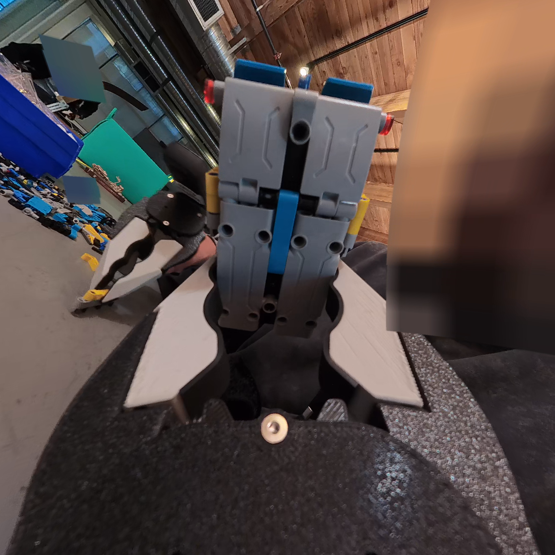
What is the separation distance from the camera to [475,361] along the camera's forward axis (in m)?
0.22

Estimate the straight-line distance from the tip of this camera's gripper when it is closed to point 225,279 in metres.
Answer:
0.05

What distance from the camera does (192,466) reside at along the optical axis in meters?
0.05

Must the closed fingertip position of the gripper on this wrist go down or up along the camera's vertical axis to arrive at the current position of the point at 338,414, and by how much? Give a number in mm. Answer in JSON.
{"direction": "down", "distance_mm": 48}

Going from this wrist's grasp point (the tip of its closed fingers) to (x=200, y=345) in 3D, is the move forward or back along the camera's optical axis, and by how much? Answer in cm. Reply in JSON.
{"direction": "back", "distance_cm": 7.7}

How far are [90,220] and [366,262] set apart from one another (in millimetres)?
531

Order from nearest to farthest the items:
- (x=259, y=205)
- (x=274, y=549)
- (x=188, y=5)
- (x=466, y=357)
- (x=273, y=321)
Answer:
1. (x=274, y=549)
2. (x=259, y=205)
3. (x=273, y=321)
4. (x=466, y=357)
5. (x=188, y=5)

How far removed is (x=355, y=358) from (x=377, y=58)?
11.439 ft

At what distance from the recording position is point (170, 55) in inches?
167.11

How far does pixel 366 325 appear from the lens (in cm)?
8.4

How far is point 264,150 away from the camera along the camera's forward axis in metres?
0.09

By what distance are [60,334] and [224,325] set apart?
156mm

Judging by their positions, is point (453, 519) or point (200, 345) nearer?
point (453, 519)

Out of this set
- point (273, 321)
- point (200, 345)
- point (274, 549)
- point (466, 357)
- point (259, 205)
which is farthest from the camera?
point (466, 357)

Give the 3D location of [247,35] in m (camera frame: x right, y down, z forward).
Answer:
(-0.382, -3.095, 2.973)

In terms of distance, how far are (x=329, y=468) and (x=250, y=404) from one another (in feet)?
0.95

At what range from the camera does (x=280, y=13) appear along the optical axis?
246.4 cm

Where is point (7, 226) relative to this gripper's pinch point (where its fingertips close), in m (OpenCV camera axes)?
(-0.289, -0.040, 0.097)

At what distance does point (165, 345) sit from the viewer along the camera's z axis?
0.07 m

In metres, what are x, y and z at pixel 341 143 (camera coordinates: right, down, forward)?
(0.023, -0.049, 0.086)

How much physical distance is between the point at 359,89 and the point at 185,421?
12.5 centimetres

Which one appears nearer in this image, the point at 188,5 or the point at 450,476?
the point at 450,476

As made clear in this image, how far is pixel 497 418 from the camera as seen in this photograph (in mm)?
192

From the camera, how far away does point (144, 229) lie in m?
0.28

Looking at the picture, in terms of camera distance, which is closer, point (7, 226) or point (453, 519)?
point (453, 519)

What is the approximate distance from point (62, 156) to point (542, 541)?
0.74 meters

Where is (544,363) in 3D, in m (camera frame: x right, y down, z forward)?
(0.227, 0.073, 0.198)
